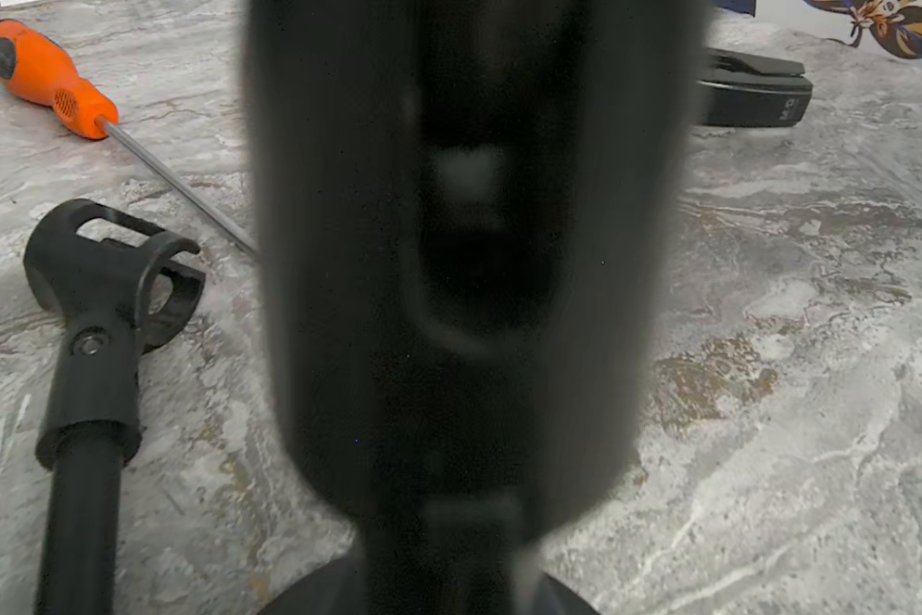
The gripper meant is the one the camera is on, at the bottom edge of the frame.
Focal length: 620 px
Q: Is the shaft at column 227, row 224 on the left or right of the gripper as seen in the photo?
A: left
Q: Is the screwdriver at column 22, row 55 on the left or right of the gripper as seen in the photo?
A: left
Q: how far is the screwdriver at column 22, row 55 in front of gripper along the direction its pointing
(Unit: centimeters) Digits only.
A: 25.9
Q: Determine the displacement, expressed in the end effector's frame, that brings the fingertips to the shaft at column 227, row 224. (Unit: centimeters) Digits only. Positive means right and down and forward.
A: (-9.3, 3.2, 17.4)
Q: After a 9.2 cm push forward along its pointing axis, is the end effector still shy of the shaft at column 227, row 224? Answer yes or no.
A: Yes.
